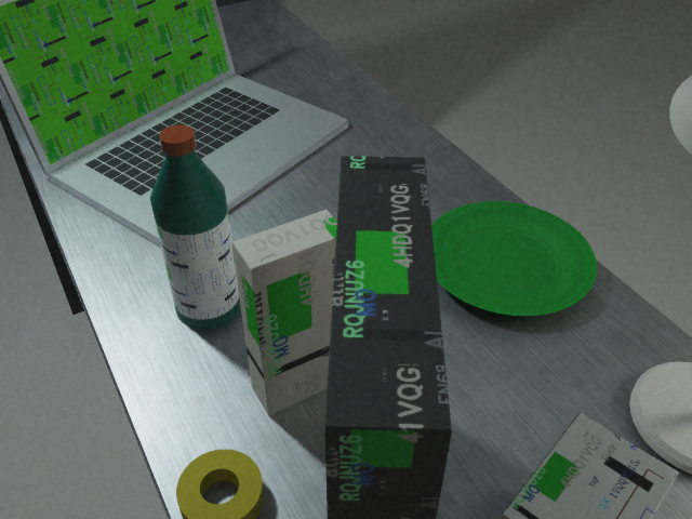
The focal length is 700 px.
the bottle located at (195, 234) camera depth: 25.4 inches.
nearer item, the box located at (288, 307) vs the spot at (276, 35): The box located at (288, 307).
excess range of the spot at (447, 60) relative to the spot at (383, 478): 87.5 inches.
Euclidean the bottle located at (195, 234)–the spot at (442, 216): 12.7 inches.
